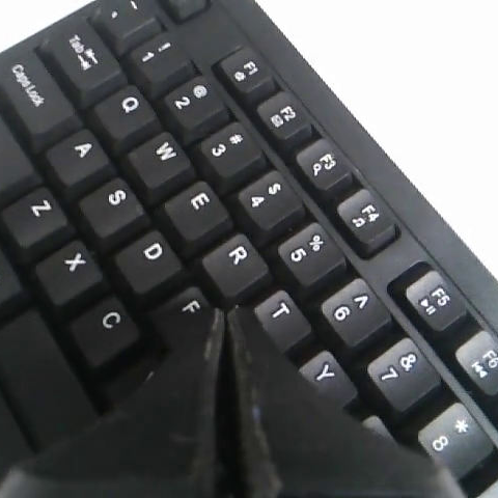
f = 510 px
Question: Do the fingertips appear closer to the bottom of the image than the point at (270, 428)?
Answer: nope

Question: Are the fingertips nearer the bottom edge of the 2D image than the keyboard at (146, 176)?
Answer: yep

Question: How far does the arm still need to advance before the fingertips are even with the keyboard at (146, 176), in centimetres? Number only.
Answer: 4.1

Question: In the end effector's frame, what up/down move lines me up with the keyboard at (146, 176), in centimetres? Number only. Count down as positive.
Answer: -3.7

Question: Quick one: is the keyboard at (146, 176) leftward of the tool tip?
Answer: yep

